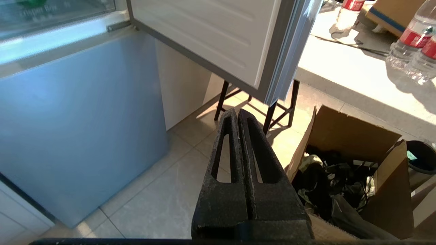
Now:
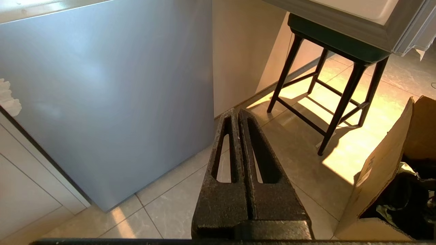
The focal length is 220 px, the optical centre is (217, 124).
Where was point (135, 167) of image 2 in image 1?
[97, 184]
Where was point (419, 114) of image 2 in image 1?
[322, 118]
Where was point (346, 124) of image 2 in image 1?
[279, 126]
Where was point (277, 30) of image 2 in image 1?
hidden
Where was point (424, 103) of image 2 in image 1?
[324, 111]
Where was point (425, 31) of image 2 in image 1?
[279, 93]
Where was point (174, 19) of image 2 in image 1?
[124, 60]
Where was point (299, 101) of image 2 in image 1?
[241, 108]
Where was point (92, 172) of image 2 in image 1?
[57, 194]
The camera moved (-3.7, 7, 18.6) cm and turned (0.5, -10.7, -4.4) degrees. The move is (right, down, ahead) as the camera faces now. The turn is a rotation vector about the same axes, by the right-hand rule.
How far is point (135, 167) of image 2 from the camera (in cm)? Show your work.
In image 1: (97, 184)
Lens distortion: small
Without the rotation = (97, 184) rotated by (-0.5, 10.7, 4.4) degrees = (142, 174)
Disparity in x = 142 - 135 = 7 px, too small to triangulate
Estimated depth ≈ 88.5 cm
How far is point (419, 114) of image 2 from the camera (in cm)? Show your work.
In image 1: (322, 118)
Lens distortion: too large to triangulate
Estimated depth ≈ 88.1 cm
